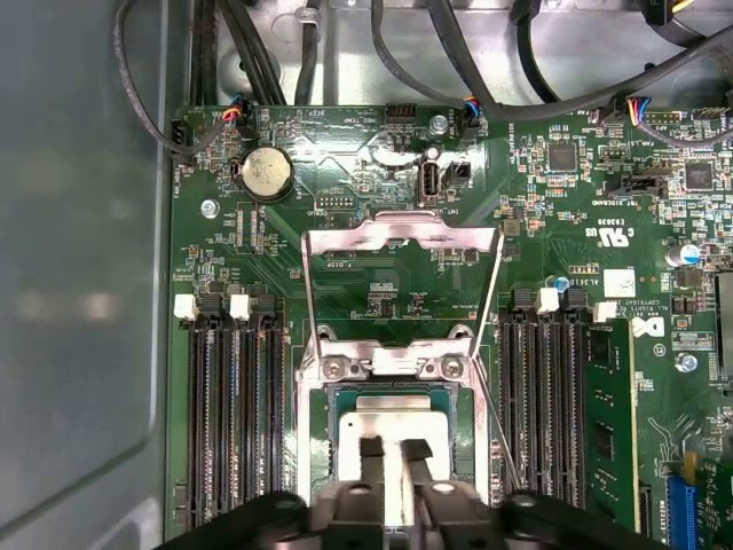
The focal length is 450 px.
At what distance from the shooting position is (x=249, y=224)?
0.610ft

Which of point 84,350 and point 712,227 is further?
point 712,227

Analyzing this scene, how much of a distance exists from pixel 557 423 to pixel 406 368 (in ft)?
0.21

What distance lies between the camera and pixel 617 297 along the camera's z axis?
0.610ft

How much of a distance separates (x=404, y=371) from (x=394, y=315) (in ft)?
0.07

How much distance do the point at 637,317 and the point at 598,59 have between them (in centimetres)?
11.9

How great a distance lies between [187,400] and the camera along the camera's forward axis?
0.587ft

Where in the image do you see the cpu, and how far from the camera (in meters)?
(394,418), 0.171 meters

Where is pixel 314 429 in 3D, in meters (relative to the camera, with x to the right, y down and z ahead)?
(-0.021, 0.059, 0.179)

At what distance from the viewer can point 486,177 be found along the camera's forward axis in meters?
0.19

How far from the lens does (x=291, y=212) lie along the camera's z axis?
0.19m

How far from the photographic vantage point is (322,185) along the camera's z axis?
187mm

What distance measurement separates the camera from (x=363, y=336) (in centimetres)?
18.3

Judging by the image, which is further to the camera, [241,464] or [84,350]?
[241,464]

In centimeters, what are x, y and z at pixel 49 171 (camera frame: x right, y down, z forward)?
(-8.3, -2.9, 11.7)

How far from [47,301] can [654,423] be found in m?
0.22

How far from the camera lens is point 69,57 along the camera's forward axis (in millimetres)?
125

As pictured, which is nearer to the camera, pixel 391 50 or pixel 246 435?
pixel 246 435
